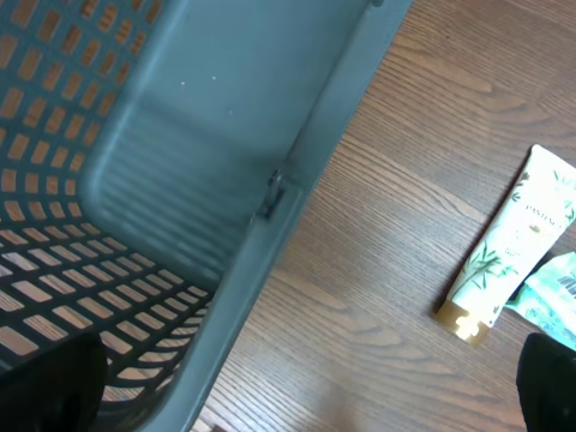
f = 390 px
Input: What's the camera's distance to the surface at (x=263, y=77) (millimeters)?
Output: Close to 449 millimeters.
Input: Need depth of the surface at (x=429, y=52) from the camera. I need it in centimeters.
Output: Somewhere near 42.1 centimeters.
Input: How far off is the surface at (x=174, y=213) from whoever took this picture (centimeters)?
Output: The camera is 46.1 centimeters from the surface at (x=174, y=213).
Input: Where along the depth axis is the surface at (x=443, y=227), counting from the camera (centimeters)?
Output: The depth is 41.2 centimeters.
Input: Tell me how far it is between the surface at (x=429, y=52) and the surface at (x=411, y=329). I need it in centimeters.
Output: About 30.5 centimeters, straight-line.
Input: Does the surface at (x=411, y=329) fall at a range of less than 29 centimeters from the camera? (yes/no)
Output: No.
